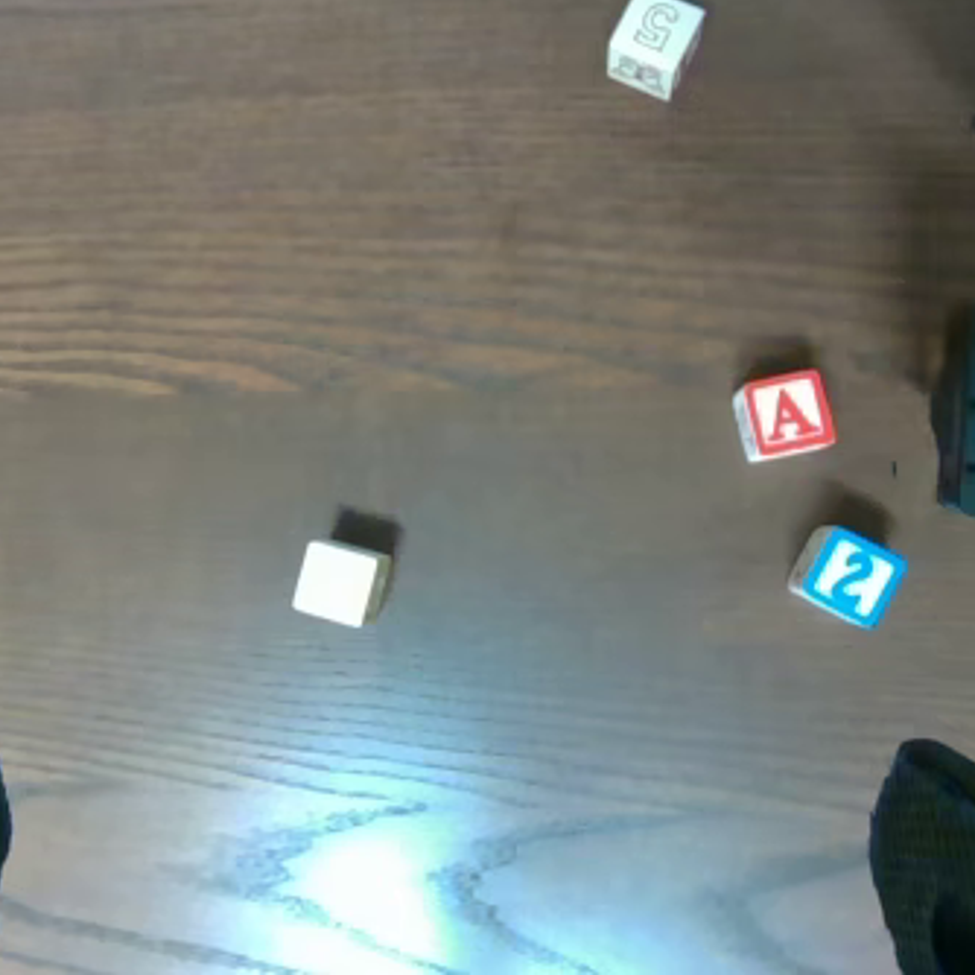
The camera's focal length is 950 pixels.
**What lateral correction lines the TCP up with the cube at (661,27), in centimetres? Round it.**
10 centimetres to the right.

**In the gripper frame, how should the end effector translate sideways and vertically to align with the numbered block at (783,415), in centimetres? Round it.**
14 centimetres to the right, 8 centimetres down.

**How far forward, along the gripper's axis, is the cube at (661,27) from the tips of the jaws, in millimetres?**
359 millimetres.

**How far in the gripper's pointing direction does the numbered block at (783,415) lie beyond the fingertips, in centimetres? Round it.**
27 centimetres.

